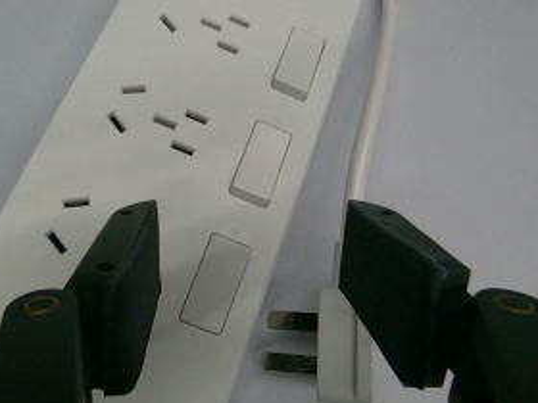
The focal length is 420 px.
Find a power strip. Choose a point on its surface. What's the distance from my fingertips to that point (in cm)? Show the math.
Where the fingertips would meet: pixel (258, 258), depth ≈ 11.4 cm
Power strip: pixel (185, 127), depth ≈ 14.3 cm
Forward = object depth - fingertip depth = 14.3 - 11.4 = 2.9 cm
Right of the fingertips ≈ -2.2 cm
Down from the fingertips ≈ -4.3 cm
Straight-line distance = sqrt(forward^2 + right^2 + down^2) = sqrt(2.9^2 + (-2.2)^2 + (-4.3)^2) = 5.6 cm
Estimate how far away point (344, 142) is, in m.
0.18
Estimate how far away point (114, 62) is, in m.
0.14
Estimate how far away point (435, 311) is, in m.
0.07
